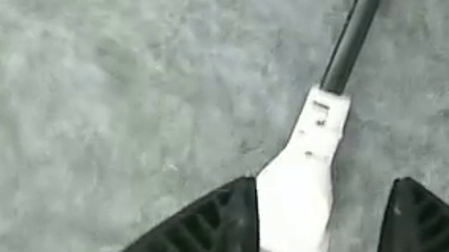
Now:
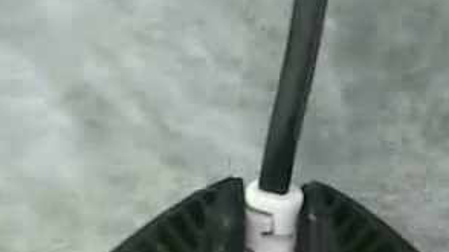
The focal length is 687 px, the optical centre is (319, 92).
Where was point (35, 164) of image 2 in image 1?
[66, 125]
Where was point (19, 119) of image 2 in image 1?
[48, 84]
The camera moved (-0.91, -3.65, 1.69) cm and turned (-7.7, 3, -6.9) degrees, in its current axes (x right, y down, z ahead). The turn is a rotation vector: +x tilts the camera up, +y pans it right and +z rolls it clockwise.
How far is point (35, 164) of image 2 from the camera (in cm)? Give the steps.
Same point in image 1: (66, 125)
Lens distortion: small
Corrected for the turn = (66, 125) rotated by (7.7, -3, 6.9) degrees = (26, -1)
Parallax in y = -1 - 164 = -165 px
Pixels from centre = -1 - 92 = -93 px
Depth = (focal length * move down - pixels from centre * move ahead) / parallax = (687 * (-3.65) - (-93) * 1.69) / (-165) = (-2507.55 - (-157.17)) / (-165) = -2350.38 / (-165) = 14.2 cm
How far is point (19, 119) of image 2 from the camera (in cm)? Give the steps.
Same point in image 1: (48, 84)
Lens distortion: small
Corrected for the turn = (48, 84) rotated by (7.7, -3, 6.9) degrees = (10, -46)
Parallax in y = -46 - 119 = -165 px
Pixels from centre = -46 - 92 = -138 px
Depth = (focal length * move down - pixels from centre * move ahead) / parallax = (687 * (-3.65) - (-138) * 1.69) / (-165) = (-2507.55 - (-233.22)) / (-165) = -2274.33 / (-165) = 13.8 cm
